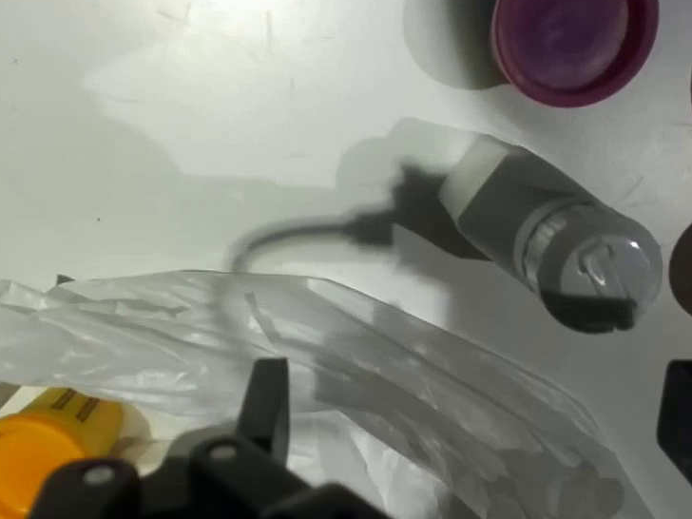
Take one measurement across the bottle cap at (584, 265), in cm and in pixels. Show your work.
Physical size ~ 3.6 cm
Edges: (529, 236), (652, 300)
Apparent size = sqrt((652 - 529)**2 + (300 - 236)**2) = 139 px
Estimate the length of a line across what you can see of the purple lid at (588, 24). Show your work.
Physical size ~ 5.1 cm
Edges: (490, 24), (657, 24)
Apparent size = 657 - 490 = 167 px
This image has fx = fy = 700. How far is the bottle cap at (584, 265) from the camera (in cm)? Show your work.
Distance from the camera = focal length * physical size / apparent size = 700 * 3.6 / 139 = 18.1 cm
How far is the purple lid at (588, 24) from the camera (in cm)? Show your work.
Distance from the camera = focal length * physical size / apparent size = 700 * 5.1 / 167 = 21.4 cm
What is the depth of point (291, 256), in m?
0.298
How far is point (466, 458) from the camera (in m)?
0.263
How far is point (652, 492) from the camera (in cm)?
32.5
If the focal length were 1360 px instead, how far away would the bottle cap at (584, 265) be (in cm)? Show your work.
Distance from the camera = focal length * physical size / apparent size = 1360 * 3.6 / 139 = 35.2 cm
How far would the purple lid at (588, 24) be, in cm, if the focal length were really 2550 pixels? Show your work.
Distance from the camera = focal length * physical size / apparent size = 2550 * 5.1 / 167 = 77.9 cm
